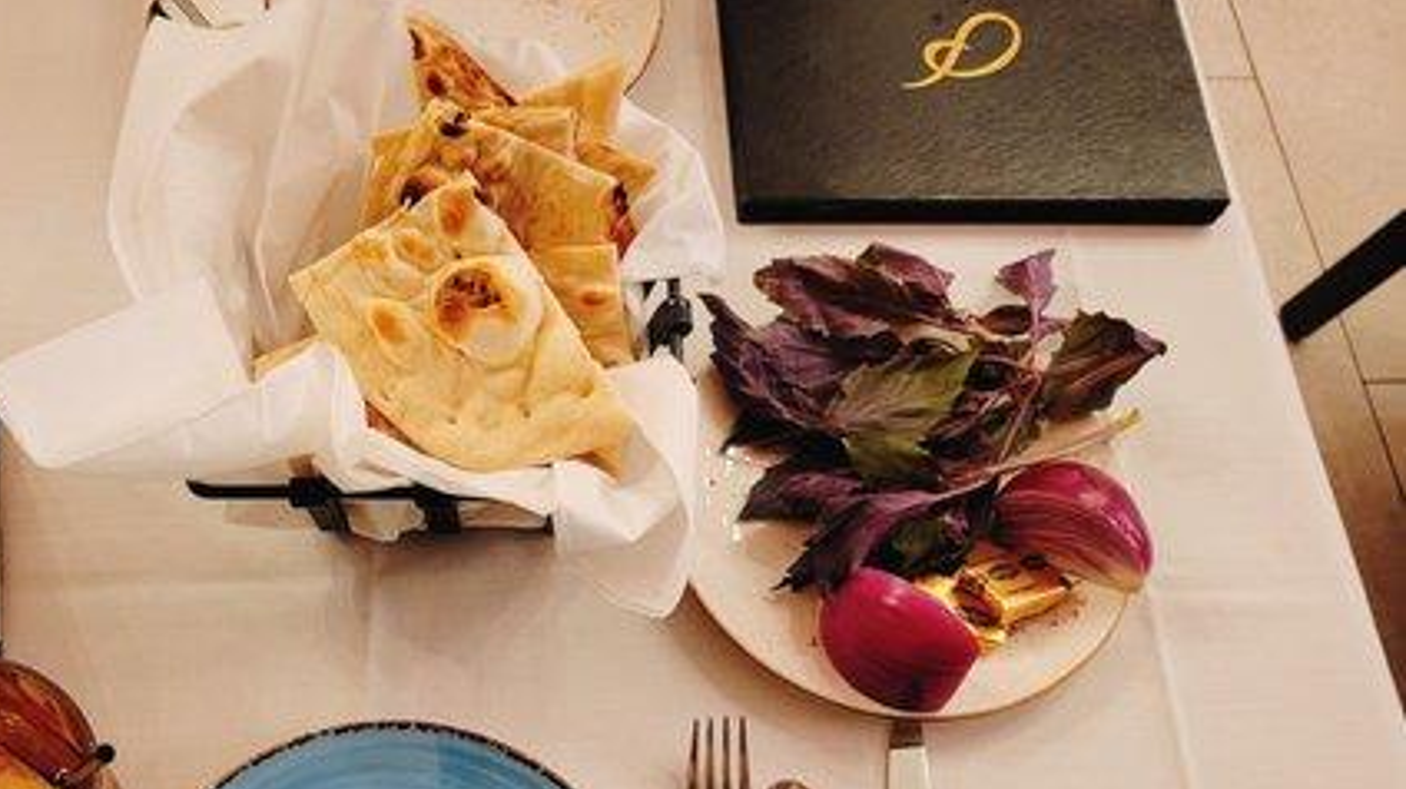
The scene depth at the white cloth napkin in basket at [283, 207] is 22.0 in.
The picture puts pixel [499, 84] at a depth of 22.6 in.
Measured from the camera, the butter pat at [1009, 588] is 22.1 in away.
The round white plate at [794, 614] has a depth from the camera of 22.6 in.
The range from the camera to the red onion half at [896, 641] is 20.9 in.
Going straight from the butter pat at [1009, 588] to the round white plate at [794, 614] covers 3.2 in.
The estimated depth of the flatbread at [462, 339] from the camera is 20.2 in.
